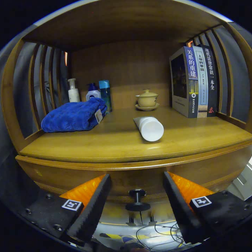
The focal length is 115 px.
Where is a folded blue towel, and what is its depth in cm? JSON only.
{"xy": [73, 119], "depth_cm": 24.6}
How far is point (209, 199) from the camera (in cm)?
6.0
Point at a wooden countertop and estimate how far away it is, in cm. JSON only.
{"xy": [118, 143], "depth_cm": 18.8}
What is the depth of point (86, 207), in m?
0.065
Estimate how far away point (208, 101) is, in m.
0.276
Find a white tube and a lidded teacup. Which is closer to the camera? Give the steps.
White tube: pixel (149, 128), depth ~ 18.0 cm
Lidded teacup: pixel (147, 99), depth ~ 38.5 cm
Depths: 18.0 < 38.5
Closer to the camera: white tube
